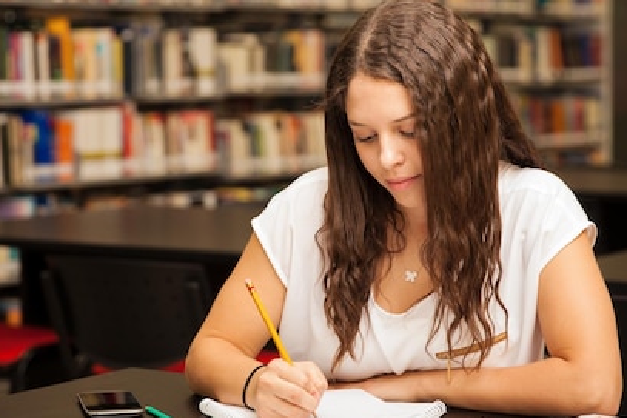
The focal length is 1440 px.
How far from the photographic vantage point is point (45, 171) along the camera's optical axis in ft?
19.1

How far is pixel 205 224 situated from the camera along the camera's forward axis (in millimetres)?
4084

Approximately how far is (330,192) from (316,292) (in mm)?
148

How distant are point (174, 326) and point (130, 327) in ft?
0.42

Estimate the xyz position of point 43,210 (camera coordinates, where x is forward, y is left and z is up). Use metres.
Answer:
(5.95, 1.12, -0.01)

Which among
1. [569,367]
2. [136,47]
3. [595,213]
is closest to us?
[569,367]

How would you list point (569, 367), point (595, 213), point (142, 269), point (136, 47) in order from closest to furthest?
point (569, 367) → point (142, 269) → point (595, 213) → point (136, 47)

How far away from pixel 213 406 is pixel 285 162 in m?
5.30

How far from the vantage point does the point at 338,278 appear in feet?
6.60

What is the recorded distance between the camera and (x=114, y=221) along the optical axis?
4.23 meters

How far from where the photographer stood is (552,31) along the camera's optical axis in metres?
8.93

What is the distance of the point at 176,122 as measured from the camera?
21.1 feet

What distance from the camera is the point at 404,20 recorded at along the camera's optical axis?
190 centimetres

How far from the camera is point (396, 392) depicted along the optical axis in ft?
6.19

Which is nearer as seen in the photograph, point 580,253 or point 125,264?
point 580,253

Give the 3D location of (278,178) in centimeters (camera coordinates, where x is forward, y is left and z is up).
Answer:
(706, 17, 15)

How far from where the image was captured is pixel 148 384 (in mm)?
1934

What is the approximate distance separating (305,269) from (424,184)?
10.5 inches

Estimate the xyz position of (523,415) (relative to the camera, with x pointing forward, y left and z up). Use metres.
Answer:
(1.78, -0.26, -0.26)

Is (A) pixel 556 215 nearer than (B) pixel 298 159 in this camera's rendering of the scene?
Yes

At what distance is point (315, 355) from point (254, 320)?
10 centimetres

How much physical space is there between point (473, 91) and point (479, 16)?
263 inches

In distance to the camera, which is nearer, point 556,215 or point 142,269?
point 556,215
